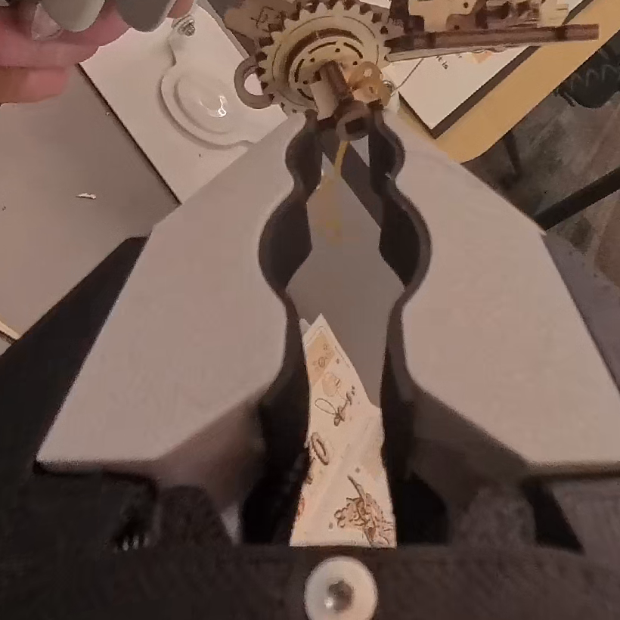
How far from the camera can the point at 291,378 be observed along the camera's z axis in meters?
0.077

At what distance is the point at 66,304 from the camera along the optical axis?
86 millimetres

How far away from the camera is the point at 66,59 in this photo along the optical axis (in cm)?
21.9

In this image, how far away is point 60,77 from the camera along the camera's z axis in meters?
0.230

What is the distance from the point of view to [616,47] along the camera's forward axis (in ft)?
6.519

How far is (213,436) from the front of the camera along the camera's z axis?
71mm

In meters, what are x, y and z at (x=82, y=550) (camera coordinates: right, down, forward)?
(-0.020, 0.021, 0.063)

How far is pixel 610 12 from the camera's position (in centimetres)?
38.8

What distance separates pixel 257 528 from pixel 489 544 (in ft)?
1.134

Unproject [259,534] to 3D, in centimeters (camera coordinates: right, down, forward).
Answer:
(-2.8, 12.2, 38.9)

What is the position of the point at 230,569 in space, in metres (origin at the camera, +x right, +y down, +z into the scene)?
(-0.006, 0.021, 0.058)

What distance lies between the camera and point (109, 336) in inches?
3.21

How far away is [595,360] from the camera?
2.98 inches
